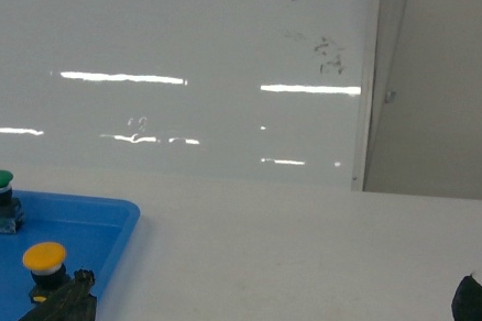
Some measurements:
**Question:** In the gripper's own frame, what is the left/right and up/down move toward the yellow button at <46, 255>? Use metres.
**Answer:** Left: 0.190 m, then down: 0.192 m.

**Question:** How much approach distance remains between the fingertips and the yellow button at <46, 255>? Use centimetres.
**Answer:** 25.1 cm.

